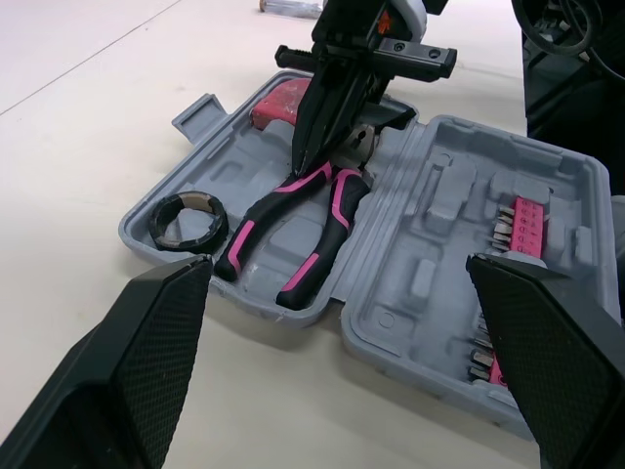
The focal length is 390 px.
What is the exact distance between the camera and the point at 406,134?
264 mm

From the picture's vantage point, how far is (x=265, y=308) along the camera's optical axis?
0.556 ft

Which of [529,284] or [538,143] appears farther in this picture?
[538,143]

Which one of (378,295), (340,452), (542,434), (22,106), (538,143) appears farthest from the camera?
(22,106)

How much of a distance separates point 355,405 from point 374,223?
9.6cm

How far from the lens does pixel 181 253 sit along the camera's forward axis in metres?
0.19

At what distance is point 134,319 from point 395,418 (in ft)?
0.43

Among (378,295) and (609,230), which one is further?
(609,230)

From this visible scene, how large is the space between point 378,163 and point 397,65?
6.0cm

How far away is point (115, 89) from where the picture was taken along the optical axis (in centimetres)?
31.4

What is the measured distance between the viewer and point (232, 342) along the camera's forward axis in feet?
0.59

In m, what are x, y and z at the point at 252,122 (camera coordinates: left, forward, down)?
(0.044, 0.276, -0.080)

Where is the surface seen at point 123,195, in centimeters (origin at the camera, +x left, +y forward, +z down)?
(11.8, 23.7, -2.3)

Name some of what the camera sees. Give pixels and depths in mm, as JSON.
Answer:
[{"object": "tape roll", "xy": [190, 222], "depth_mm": 212}]

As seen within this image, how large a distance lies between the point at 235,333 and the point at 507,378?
0.13m

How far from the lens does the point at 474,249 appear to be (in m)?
0.21

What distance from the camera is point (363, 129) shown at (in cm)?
26.4

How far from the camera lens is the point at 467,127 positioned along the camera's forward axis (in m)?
0.27
